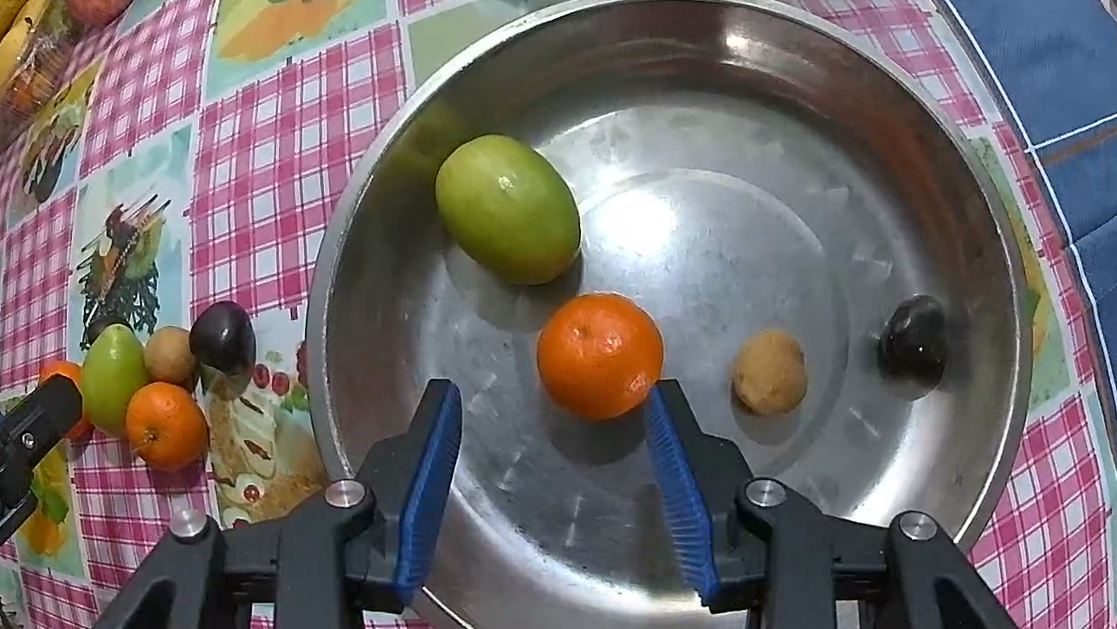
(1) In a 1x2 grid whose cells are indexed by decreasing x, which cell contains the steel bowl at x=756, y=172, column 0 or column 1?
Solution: column 0
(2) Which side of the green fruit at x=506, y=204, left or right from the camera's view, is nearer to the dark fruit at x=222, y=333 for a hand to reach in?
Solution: left
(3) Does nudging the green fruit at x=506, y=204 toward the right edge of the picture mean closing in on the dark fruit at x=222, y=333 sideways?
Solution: no
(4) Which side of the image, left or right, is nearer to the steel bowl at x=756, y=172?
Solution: right
